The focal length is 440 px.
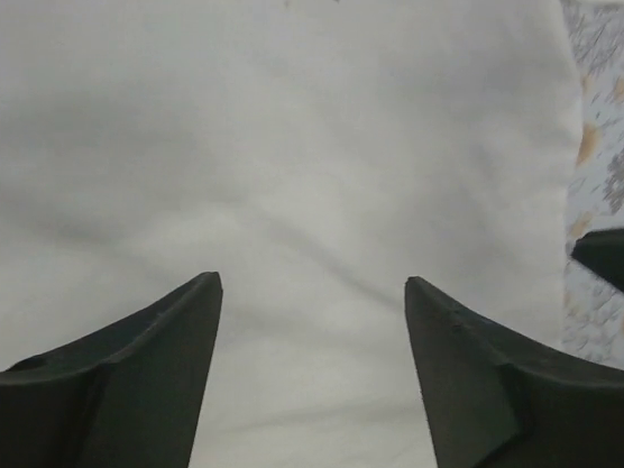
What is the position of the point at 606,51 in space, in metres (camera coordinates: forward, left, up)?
(0.296, -0.202, 0.125)

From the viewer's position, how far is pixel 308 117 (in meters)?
0.235

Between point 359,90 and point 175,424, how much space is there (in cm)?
19.3

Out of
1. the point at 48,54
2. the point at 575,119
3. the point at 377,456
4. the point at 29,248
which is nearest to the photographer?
the point at 48,54

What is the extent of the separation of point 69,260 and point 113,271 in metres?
0.021

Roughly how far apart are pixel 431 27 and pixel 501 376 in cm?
22.3

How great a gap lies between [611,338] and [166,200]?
1.346 feet

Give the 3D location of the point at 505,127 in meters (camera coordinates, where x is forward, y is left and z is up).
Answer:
(0.284, -0.126, 0.069)

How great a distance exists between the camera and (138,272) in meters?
0.228

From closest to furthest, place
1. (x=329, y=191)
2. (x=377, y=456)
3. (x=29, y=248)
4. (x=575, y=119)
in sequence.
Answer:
(x=29, y=248)
(x=329, y=191)
(x=575, y=119)
(x=377, y=456)

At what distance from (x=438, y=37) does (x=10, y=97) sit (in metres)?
0.216

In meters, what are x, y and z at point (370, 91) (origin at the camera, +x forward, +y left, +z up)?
(0.243, -0.033, 0.079)

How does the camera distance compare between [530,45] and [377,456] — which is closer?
[530,45]

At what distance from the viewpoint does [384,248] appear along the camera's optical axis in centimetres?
27.8

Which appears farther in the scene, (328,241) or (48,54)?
(328,241)

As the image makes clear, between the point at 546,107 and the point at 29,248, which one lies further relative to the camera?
the point at 546,107

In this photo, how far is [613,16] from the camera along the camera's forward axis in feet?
0.947

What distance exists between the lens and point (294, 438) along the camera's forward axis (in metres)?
0.301

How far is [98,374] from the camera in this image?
6.8 cm

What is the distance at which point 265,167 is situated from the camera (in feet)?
0.771

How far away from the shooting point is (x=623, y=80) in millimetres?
310

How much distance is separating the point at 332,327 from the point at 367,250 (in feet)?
0.177

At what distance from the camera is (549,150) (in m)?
0.304
